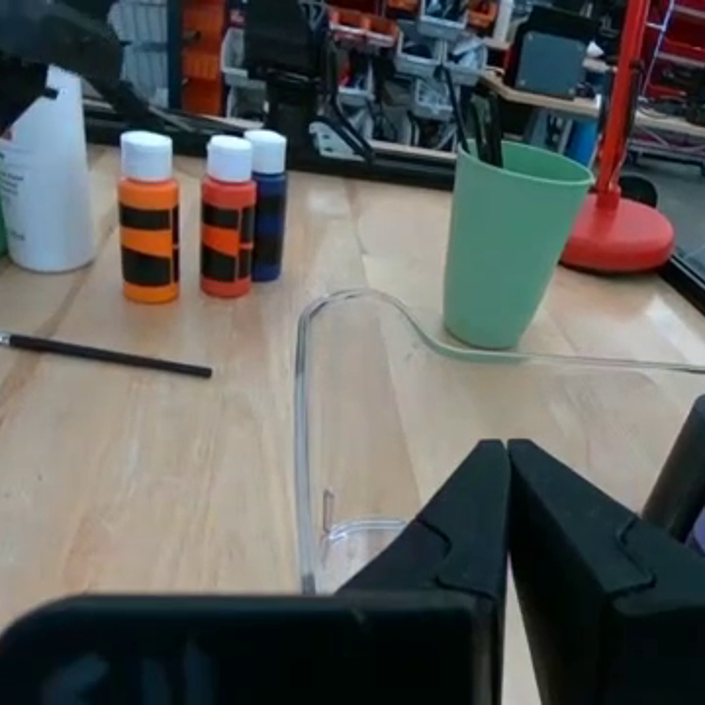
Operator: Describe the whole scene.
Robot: A light wooden table holds three small bottles with white caps, a larger white bottle, a thin black stick and a green cup with dark items in it. A clear, curved object lies in the middle, and black gripper parts fill the bottom of the view. Behind the table is a cluttered workshop with storage bins and a red stand.
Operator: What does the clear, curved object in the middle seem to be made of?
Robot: Clear plastic
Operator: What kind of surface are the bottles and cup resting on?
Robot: A light wooden tabletop
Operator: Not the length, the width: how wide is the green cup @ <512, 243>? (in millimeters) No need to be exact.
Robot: That'd be about 70 mm.
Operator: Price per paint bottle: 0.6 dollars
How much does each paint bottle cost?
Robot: Each paint bottle costs 0.6 dollars.
